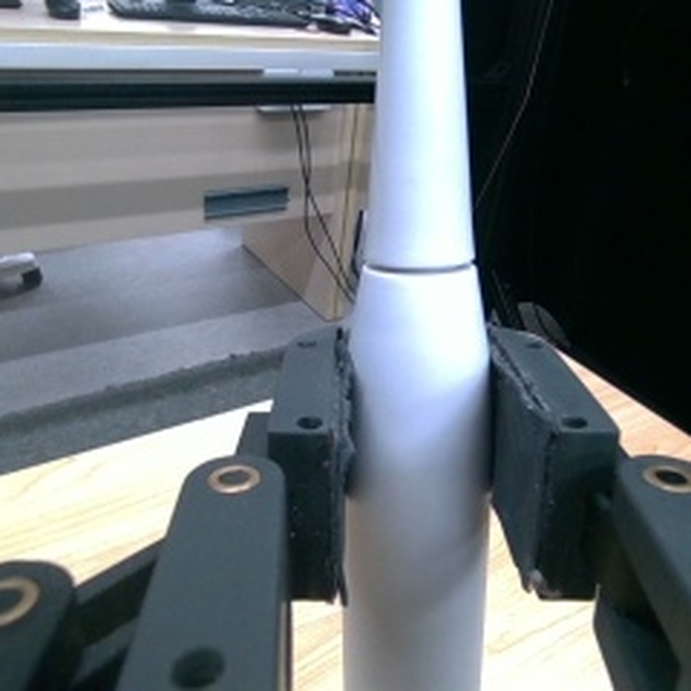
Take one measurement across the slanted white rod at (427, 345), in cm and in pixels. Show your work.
Actual span ~ 2.0 cm
Edges: (349, 344), (484, 346)
Apparent span = sqrt((484 - 349)**2 + (346 - 344)**2) = 135 px
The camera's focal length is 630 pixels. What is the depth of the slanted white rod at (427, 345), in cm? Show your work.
Distance from the camera = focal length * actual span / apparent span = 630 * 2.0 / 135 = 9.3 cm
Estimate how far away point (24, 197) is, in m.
1.220
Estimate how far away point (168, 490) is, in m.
0.395
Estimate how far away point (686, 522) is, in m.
0.062
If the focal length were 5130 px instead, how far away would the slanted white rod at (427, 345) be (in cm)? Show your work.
Distance from the camera = focal length * actual span / apparent span = 5130 * 2.0 / 135 = 76.0 cm
